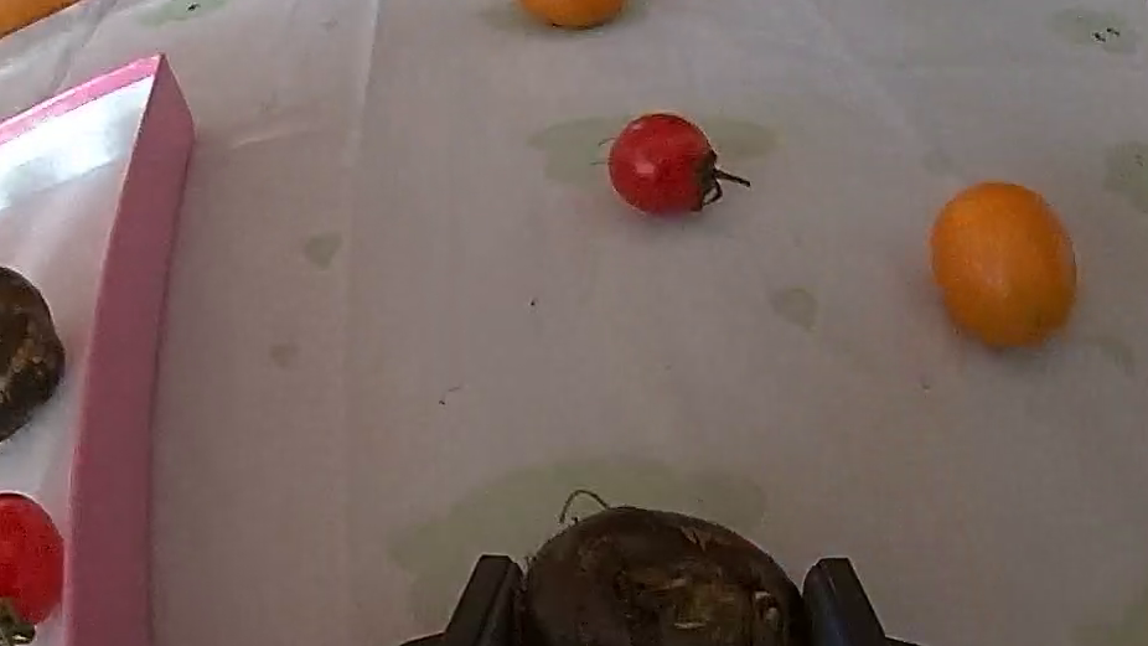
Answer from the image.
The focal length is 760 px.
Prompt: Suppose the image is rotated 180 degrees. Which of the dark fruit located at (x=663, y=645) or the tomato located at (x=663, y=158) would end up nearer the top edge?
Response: the dark fruit

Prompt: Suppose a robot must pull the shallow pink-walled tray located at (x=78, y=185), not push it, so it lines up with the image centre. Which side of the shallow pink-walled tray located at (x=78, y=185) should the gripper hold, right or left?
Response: right

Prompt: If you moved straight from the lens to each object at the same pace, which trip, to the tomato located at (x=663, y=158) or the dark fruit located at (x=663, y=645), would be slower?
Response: the tomato

